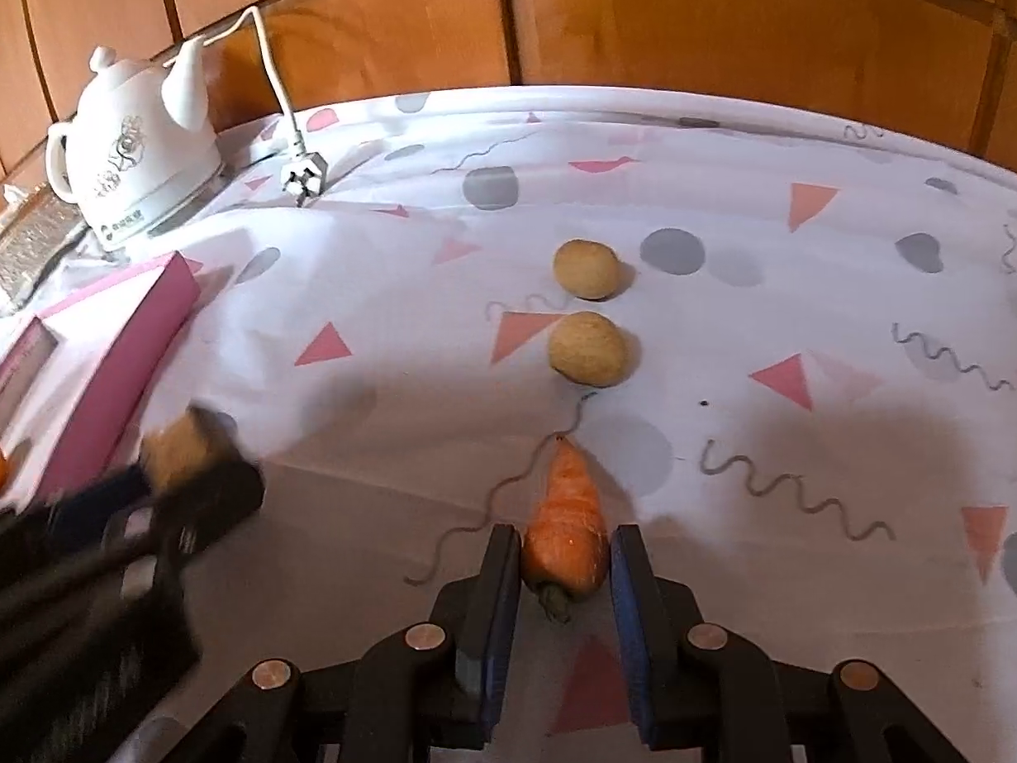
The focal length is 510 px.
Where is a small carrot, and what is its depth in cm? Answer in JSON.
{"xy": [563, 555], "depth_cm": 10.9}
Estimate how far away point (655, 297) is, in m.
0.210
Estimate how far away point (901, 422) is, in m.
0.161
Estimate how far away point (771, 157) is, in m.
0.287
